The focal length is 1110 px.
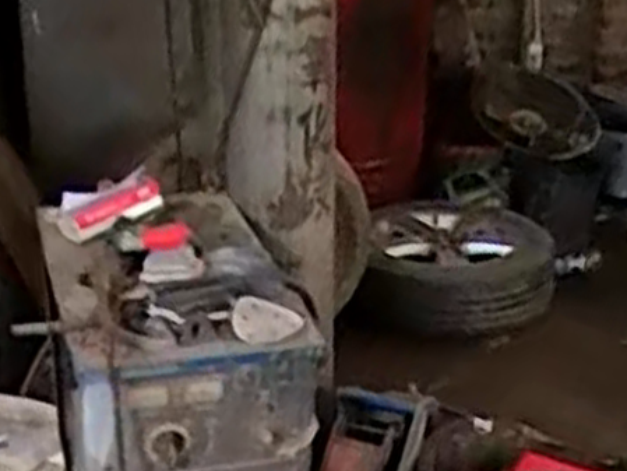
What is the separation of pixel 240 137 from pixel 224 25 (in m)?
0.231

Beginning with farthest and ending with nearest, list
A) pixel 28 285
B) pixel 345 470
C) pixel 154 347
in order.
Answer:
pixel 28 285, pixel 345 470, pixel 154 347

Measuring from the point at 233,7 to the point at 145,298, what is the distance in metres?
0.737

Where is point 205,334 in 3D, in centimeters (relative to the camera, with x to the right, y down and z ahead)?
(-16.3, 15.1, 167.4)

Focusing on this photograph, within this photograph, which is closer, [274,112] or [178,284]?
[178,284]

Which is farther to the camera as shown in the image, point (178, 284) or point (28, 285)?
point (28, 285)

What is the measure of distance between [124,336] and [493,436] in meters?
0.888

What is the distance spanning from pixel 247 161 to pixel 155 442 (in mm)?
677

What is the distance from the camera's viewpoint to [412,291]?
2.828 meters

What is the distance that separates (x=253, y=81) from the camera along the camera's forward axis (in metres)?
2.144

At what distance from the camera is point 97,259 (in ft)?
5.939

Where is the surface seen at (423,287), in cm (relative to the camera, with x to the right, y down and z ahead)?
(27.9, 13.2, 282.6)

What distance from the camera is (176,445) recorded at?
1.710m

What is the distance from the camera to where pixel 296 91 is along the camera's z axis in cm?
208.9

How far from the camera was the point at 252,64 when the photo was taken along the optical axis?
2105mm

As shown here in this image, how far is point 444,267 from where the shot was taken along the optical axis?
2826mm

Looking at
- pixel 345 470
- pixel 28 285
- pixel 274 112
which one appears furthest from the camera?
pixel 28 285

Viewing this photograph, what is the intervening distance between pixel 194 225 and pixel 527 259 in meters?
1.059

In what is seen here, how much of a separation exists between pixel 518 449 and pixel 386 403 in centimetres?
29.4

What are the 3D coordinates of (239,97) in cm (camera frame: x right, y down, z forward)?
(-14.5, -27.0, 218.0)

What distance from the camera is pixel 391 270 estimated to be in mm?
2826

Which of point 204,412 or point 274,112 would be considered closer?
point 204,412

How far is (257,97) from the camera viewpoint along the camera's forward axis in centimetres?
212.4
